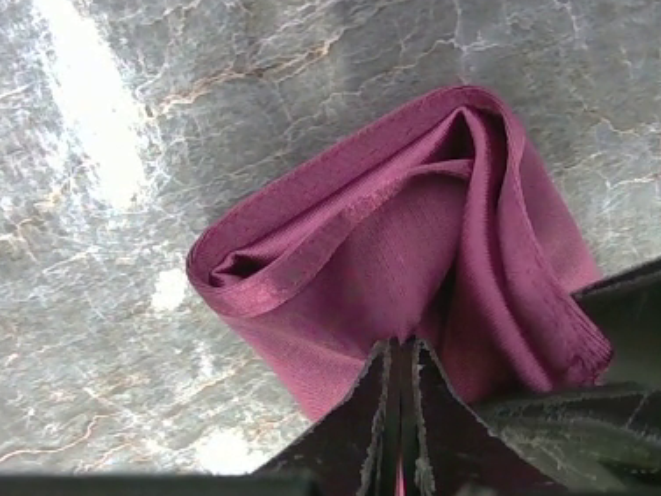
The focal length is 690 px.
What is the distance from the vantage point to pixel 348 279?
14.4 centimetres

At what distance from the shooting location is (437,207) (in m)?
0.14

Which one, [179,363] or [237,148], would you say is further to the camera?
[179,363]

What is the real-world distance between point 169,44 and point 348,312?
0.07 metres

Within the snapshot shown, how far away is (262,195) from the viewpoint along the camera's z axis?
15.9 cm

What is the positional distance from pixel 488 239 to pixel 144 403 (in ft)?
0.34

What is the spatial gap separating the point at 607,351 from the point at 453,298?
35 mm

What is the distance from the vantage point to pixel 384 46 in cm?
15.3

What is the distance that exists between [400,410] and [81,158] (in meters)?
0.10

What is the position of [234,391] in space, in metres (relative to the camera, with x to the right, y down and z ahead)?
(-0.026, 0.039, 0.190)

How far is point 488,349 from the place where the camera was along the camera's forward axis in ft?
0.43

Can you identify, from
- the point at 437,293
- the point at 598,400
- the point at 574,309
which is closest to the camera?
the point at 598,400

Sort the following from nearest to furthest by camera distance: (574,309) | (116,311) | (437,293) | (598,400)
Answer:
(598,400) < (574,309) < (437,293) < (116,311)

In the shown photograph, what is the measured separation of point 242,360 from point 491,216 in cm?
8.0

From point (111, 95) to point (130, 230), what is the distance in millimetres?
31

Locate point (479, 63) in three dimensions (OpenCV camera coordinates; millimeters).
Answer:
(35, -42, 157)

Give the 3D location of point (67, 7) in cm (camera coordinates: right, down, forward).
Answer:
(-5.2, -4.8, 14.5)

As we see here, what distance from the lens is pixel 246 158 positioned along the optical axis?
0.531ft

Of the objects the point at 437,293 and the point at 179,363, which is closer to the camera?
the point at 437,293

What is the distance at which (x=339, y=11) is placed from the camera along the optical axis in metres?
0.15

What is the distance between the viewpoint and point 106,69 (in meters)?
0.15

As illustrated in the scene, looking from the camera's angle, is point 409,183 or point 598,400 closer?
point 598,400

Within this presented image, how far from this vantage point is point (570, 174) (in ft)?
0.56
